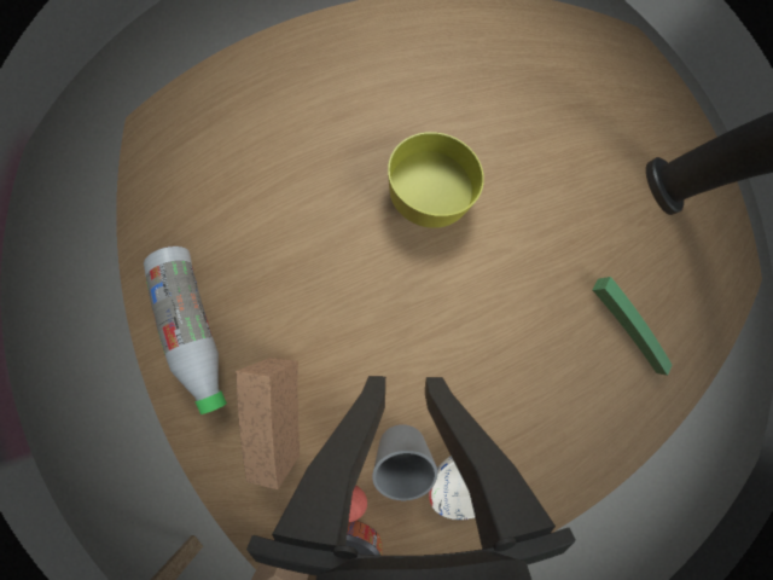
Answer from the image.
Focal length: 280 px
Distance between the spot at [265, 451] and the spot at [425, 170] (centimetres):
27.7 centimeters
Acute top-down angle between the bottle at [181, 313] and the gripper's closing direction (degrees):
65°
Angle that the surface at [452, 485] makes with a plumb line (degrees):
90°
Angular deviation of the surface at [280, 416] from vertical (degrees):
0°
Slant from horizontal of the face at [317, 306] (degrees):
0°
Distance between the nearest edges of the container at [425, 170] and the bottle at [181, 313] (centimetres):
20.5 centimeters
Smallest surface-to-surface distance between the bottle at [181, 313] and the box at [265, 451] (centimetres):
3.8 centimeters
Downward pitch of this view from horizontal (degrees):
86°
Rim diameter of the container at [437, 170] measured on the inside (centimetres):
7.9 centimeters
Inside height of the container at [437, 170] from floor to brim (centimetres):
3.0 centimeters
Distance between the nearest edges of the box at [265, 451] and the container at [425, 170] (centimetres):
16.3 centimeters
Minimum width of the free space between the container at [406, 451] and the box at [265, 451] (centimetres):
7.5 centimeters
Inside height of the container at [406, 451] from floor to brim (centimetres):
5.2 centimeters
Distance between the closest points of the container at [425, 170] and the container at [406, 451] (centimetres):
17.9 centimeters
